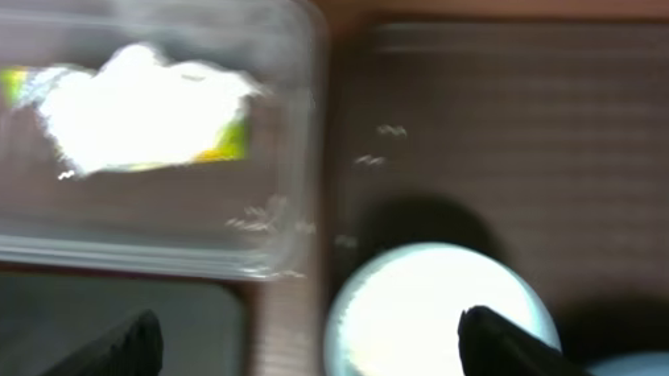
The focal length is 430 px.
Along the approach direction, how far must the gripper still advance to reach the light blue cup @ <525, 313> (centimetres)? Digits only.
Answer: 10.9
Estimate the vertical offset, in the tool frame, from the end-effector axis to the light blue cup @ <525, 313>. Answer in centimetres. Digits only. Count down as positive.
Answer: 10.0
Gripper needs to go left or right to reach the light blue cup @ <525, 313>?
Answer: right
